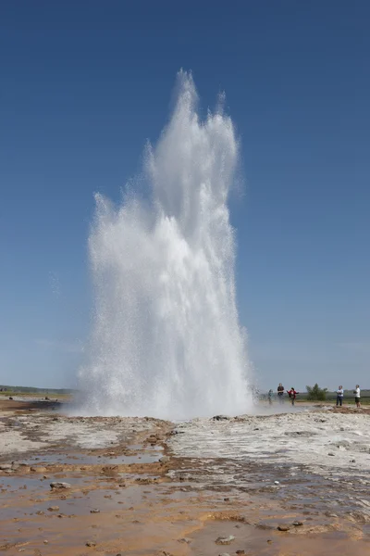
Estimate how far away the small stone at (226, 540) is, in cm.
596.5
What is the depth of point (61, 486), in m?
8.777
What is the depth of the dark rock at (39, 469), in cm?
1055.5
